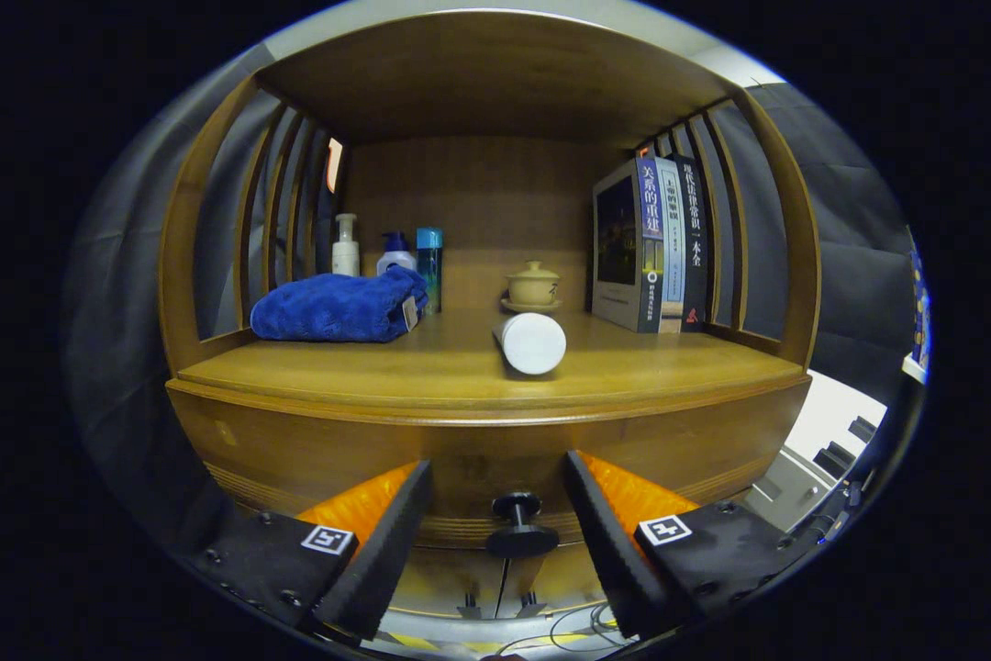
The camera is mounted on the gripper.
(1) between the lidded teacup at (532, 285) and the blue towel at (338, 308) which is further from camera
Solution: lidded teacup
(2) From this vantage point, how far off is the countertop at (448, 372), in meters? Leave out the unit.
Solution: 0.200
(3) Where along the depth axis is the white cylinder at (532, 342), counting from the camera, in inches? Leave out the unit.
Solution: 7.2
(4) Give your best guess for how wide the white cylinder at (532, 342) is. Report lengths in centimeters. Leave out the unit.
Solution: 4.1
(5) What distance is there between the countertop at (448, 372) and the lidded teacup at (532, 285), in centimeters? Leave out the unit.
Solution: 27.7
